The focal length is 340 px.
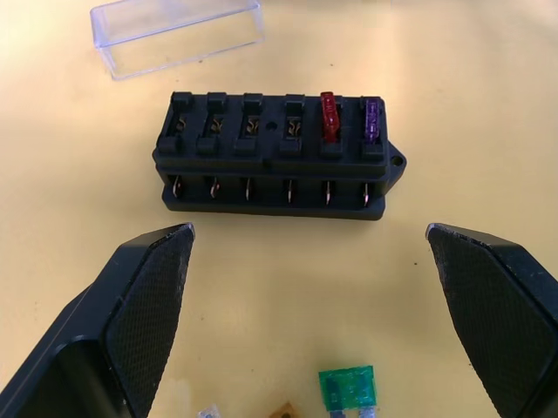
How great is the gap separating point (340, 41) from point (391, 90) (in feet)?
0.143

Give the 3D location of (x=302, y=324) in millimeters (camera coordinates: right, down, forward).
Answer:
(8, 42, 120)

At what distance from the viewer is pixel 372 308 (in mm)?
119

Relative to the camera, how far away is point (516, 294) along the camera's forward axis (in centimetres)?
6.5

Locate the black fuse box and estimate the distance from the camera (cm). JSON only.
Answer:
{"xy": [275, 165], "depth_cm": 12.5}

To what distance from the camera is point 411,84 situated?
0.167 meters

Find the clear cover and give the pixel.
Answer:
(174,30)

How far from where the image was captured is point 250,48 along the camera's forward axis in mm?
187

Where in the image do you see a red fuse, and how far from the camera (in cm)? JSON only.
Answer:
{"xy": [330, 117], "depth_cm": 12.5}

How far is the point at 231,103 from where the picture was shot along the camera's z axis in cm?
13.9

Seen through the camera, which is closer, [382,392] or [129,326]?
[129,326]

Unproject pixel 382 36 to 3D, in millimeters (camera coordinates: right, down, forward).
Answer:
(56, -91, 185)

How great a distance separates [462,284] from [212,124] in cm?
10.1

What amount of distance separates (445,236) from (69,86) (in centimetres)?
19.2

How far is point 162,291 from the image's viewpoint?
77mm

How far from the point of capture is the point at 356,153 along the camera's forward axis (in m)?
0.122

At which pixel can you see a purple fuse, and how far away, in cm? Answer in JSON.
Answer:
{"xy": [370, 121], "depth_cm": 12.4}

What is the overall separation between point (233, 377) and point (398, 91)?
5.65 inches

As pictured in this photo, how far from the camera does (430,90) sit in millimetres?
165

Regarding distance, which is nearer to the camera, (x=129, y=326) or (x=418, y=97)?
(x=129, y=326)

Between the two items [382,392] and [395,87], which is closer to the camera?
[382,392]
